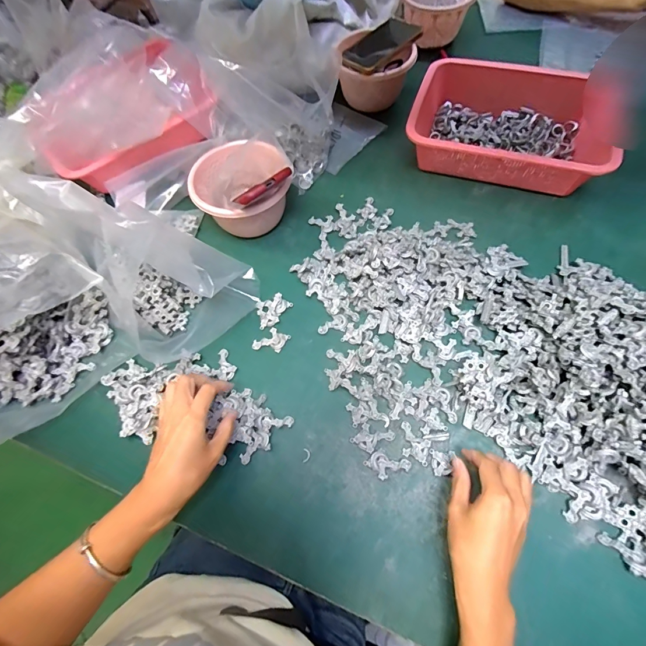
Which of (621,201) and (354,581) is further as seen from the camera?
(621,201)

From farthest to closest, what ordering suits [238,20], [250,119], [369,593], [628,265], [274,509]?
[238,20] > [250,119] > [628,265] > [274,509] > [369,593]

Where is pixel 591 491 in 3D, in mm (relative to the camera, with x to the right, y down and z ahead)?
(277, 174, 366)

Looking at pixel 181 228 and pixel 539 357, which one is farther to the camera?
pixel 181 228

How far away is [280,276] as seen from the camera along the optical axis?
537mm

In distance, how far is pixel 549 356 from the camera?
0.431 m

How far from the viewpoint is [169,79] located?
0.539 metres

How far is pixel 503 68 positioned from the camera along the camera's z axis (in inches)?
24.02

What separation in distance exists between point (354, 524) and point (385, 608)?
0.077 metres

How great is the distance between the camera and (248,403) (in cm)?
42.6

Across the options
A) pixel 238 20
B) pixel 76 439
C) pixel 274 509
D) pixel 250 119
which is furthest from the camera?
pixel 238 20

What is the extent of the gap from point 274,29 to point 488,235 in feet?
1.685

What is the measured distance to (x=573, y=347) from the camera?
42.1 cm

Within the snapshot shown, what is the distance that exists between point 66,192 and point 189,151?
0.622 ft

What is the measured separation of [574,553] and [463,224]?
435mm

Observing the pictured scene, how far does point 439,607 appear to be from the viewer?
0.345 metres

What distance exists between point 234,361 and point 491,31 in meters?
0.915

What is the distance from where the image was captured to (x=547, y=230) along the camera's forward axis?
54.3 centimetres

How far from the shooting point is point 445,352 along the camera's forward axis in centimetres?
45.9

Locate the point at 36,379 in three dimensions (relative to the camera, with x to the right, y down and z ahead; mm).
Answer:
(-378, 75, 467)

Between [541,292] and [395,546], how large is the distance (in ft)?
1.206

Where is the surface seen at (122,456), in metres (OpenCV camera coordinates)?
(-0.253, 0.169, 0.447)

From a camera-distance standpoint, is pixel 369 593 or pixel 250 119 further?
pixel 250 119
